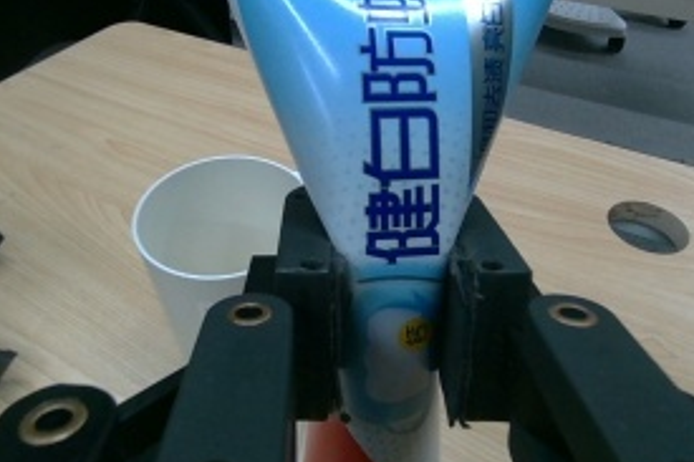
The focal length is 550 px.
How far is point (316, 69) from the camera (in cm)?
7.7
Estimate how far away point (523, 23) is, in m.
0.080
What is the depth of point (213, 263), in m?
0.286
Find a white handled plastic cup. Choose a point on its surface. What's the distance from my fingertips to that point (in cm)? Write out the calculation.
Where the fingertips would meet: at (373, 223), depth ≈ 11.2 cm
White handled plastic cup: at (205, 223), depth ≈ 27.2 cm
Ahead = object depth - fingertip depth = 27.2 - 11.2 = 16.0 cm
Right of the fingertips ≈ -7.0 cm
Down from the fingertips ≈ 0.9 cm
Straight-line distance = √(ahead² + right² + down²) = √(16.0² + (-7.0)² + 0.9²) = 17.5 cm
